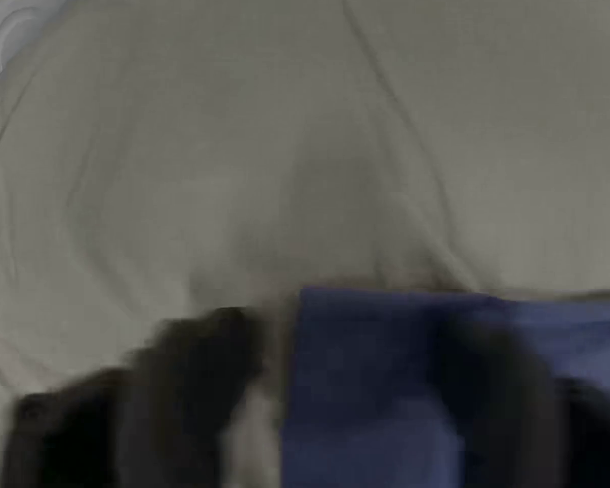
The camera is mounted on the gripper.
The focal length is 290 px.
Less than 20 centimeters between the lens and the point at (560, 255)? -> yes
Can you see whether the point at (170, 4) or the point at (495, 125) is farther from the camera? -> The point at (170, 4) sits farther back.
Could you check if the point at (232, 183) is closer to the camera than 7 centimeters? -> no
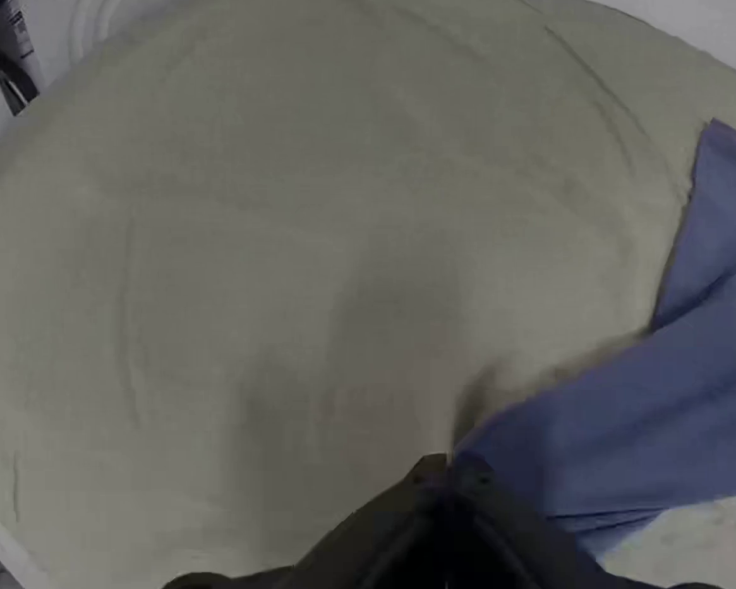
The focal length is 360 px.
Less than 42 centimeters between the lens and the point at (223, 125)? -> yes
Can you see whether the point at (182, 416) or the point at (493, 534) is farther from the camera? -> The point at (182, 416) sits farther back.
Could you check if the point at (244, 461) is closer to the camera than 5 centimeters? -> no
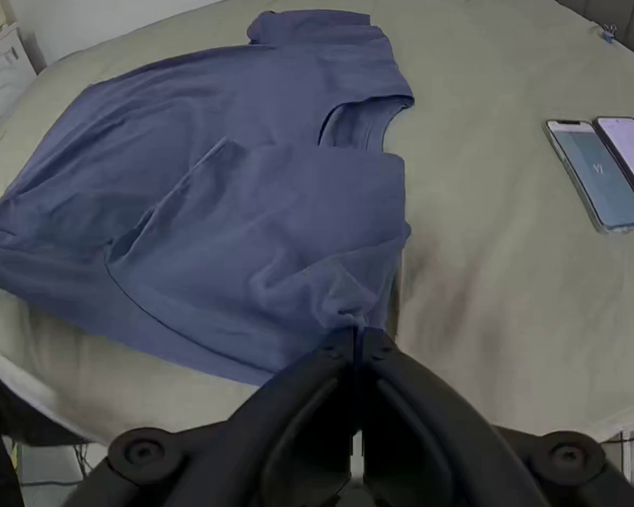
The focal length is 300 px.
Less than 7 centimeters between the lens and the point at (439, 350)? -> no
Can you see whether the point at (199, 42) or the point at (330, 358) is farther from the camera? -> The point at (199, 42) sits farther back.
Could you check if the point at (419, 102) is closer to the camera than 64 centimeters? -> yes
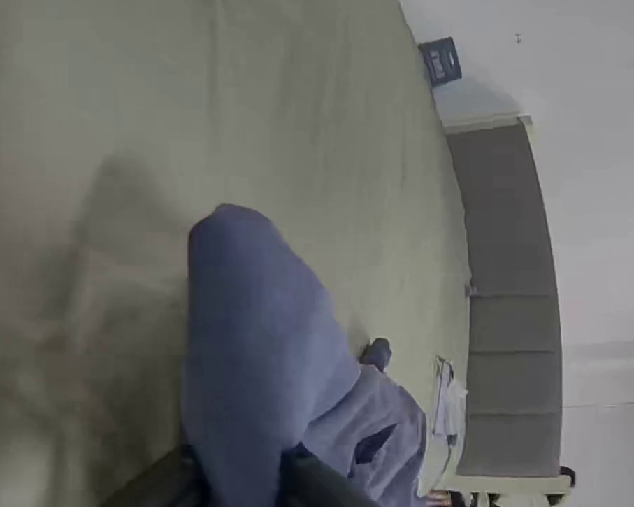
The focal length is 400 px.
Less than 80 centimeters between the lens and the point at (575, 194)? -> no
Can you see whether the point at (50, 154) or the point at (429, 230) is farther from the camera? -> The point at (429, 230) sits farther back.
Could you check if the point at (30, 52) is closer to the camera than 5 centimeters? -> no
